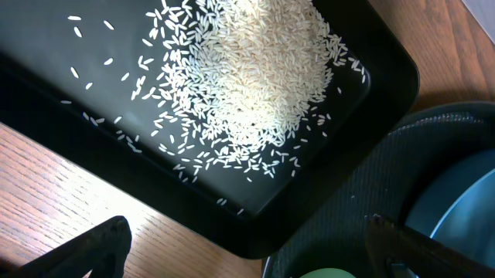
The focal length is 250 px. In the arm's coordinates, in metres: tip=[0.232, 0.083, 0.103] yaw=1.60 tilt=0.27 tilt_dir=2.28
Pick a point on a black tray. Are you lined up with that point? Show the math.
Black tray: pixel (42, 47)
Where the gripper would land: (219, 142)
Gap right in the picture: about -0.110 m
Gap up in the picture: about 0.069 m
Picture right, in the arm's axes = (cos(yaw), sin(yaw)) = (cos(1.60), sin(1.60)) = (-0.029, 1.000)
Picture up, in the arm's axes = (-sin(yaw), cos(yaw)) = (-1.000, -0.029)
Move = gap right * picture right + gap up * picture up = -0.110 * (-0.029, 1.000) + 0.069 * (-1.000, -0.029) = (-0.066, -0.112) m
New position = tip + move = (0.232, 0.083) + (-0.066, -0.112) = (0.166, -0.029) m
Length of the move = sqrt((-0.066)^2 + (-0.112)^2) = 0.130 m
Lined up (within 0.02 m)? 0.130 >= 0.02, so no
